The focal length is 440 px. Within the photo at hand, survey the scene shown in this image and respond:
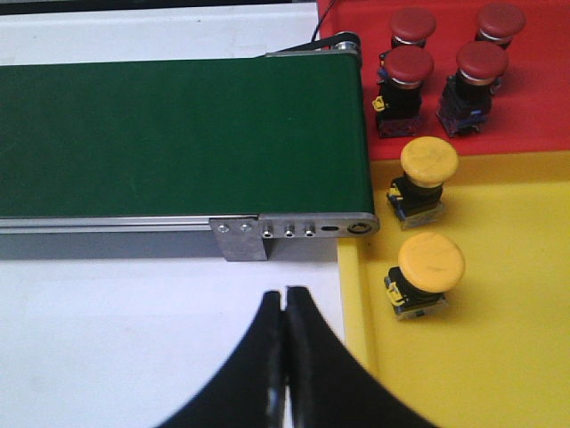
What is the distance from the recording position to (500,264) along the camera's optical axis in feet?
1.104

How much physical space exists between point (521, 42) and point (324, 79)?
0.800 feet

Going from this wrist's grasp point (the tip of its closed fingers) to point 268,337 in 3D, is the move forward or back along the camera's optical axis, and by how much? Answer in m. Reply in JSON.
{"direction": "back", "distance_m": 0.029}

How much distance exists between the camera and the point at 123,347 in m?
0.326

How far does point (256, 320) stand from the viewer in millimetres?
95

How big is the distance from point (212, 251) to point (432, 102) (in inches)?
9.81

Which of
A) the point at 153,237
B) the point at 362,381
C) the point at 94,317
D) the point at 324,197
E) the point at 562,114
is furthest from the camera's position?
the point at 562,114

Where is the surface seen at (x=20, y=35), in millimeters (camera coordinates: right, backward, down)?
(-305, -513, -196)

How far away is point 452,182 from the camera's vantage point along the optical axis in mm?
370

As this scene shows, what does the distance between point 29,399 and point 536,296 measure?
1.214 ft

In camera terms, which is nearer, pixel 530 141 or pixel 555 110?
pixel 530 141

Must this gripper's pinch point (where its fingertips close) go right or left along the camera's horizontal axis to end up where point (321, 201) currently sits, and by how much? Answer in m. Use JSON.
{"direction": "right", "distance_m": 0.024}

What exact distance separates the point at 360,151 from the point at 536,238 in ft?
0.521

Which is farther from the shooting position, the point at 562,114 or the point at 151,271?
the point at 562,114

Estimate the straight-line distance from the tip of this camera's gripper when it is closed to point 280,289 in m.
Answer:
0.229

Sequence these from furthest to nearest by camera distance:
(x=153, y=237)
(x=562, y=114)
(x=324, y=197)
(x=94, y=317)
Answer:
(x=562, y=114), (x=153, y=237), (x=94, y=317), (x=324, y=197)

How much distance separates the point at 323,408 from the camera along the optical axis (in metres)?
0.064

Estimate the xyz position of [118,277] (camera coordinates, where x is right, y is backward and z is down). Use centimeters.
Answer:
(-13.1, -35.4, 5.9)

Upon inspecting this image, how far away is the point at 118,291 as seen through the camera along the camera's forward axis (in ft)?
1.142

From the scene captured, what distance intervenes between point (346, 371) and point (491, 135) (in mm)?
376

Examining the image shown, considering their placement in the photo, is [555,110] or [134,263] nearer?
[134,263]

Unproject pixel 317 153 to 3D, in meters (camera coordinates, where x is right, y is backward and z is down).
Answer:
(0.025, -0.316, -0.036)

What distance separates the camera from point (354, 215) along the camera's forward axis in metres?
0.288

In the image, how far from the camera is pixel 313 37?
1.439ft

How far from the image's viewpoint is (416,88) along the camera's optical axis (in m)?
0.354

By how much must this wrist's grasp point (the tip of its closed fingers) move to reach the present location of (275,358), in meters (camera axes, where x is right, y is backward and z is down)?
(-0.004, 0.036, -0.004)

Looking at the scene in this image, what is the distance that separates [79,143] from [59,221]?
6.5cm
